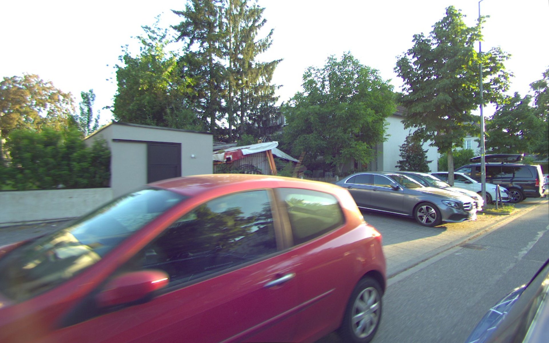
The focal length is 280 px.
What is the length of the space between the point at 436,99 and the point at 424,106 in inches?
22.4

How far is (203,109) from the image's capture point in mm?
24881

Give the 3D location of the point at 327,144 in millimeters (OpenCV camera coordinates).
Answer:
(3573, -1459, 17832)

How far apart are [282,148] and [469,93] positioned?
38.5 ft

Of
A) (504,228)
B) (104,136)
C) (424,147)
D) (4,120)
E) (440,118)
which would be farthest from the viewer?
(4,120)

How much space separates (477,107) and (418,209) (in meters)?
8.14

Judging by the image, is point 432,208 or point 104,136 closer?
point 432,208

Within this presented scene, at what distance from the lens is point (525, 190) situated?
45.9 ft

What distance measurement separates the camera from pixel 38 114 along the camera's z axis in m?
46.0

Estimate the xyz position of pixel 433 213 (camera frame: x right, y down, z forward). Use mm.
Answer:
(4498, 1200, 7842)

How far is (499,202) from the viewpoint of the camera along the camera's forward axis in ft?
43.6

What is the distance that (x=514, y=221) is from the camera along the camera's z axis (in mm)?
8552

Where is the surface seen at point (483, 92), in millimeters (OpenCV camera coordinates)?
(9235, -3166, 12311)

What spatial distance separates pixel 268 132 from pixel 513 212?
68.1ft

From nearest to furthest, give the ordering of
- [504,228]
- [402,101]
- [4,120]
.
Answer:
[504,228] < [402,101] < [4,120]

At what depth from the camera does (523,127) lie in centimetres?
1949

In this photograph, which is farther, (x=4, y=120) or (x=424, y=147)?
(x=4, y=120)

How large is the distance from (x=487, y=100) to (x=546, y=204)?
241 inches

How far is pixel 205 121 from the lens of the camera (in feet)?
76.1

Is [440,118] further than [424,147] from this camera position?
No

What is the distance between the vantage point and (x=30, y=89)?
4394 centimetres

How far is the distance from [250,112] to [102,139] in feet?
65.4

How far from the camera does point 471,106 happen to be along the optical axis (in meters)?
13.3
